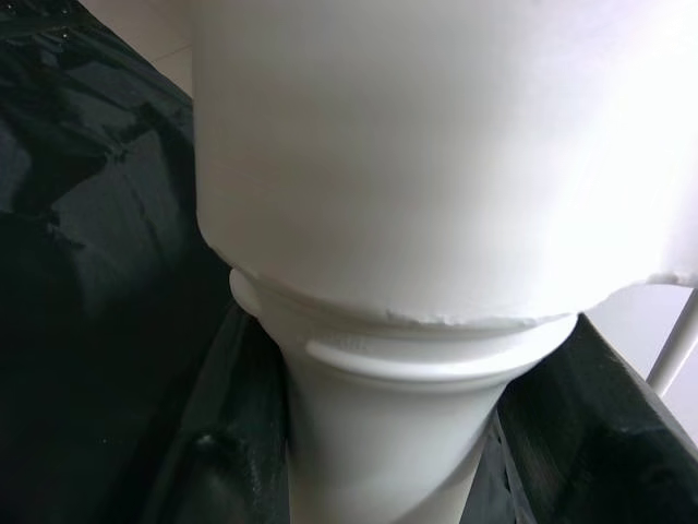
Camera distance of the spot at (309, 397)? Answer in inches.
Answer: 2.5 inches
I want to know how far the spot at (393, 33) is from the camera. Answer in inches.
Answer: 2.1 inches
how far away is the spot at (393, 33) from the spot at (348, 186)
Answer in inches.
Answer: 0.8 inches
